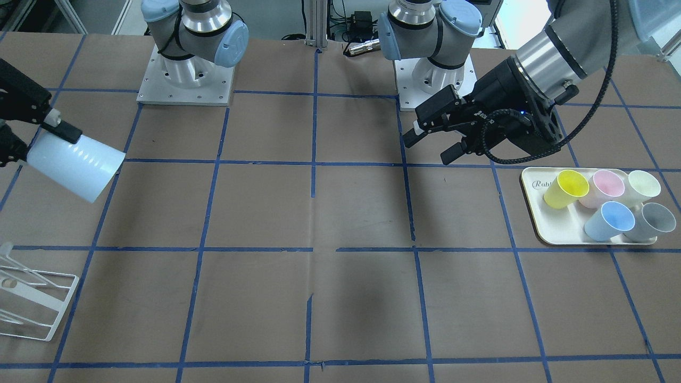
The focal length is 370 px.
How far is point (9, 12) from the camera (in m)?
2.270
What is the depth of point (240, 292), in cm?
79.8
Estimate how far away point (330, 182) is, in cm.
94.4
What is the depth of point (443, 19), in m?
0.926
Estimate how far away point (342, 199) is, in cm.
92.1
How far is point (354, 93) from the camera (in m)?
1.097
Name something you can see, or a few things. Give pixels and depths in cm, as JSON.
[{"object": "grey plastic cup", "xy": [651, 220], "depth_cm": 87.9}, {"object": "white wire cup rack", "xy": [32, 306], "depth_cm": 75.1}, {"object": "cream plastic cup", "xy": [639, 187], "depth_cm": 92.1}, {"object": "pink plastic cup", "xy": [604, 185], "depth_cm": 91.8}, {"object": "beige serving tray", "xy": [567, 224], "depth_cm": 90.9}, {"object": "yellow plastic cup", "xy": [566, 188], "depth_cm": 91.6}]
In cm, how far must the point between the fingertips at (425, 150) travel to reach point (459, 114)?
9.2
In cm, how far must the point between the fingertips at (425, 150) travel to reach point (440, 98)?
10.7
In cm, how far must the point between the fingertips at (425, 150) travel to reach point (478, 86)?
12.7
